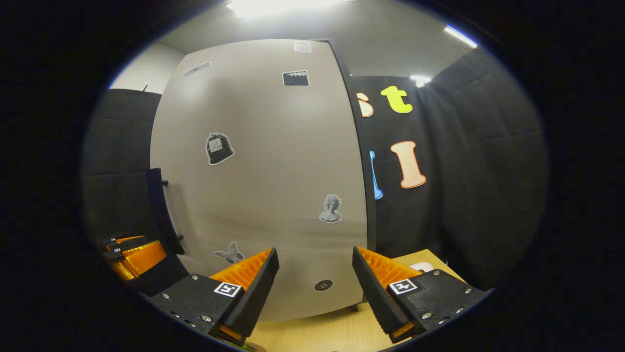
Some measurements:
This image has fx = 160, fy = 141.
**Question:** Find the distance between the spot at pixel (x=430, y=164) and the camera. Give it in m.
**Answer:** Roughly 0.664 m.

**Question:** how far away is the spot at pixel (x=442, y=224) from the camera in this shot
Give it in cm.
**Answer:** Roughly 58.7 cm.

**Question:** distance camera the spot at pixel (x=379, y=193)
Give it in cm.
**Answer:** Roughly 69.5 cm.

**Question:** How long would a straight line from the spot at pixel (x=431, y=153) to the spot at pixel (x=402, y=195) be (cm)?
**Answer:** Roughly 34.2 cm.

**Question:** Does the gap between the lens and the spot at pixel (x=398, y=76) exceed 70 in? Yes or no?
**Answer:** No.

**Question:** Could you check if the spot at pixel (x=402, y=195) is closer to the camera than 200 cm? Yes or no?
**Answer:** Yes.

